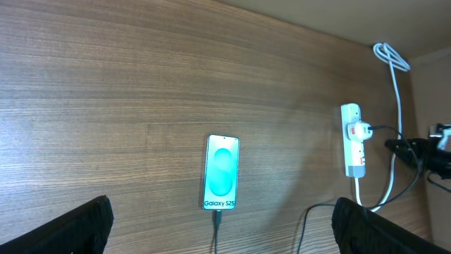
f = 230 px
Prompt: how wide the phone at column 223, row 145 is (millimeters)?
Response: That'd be about 69mm.

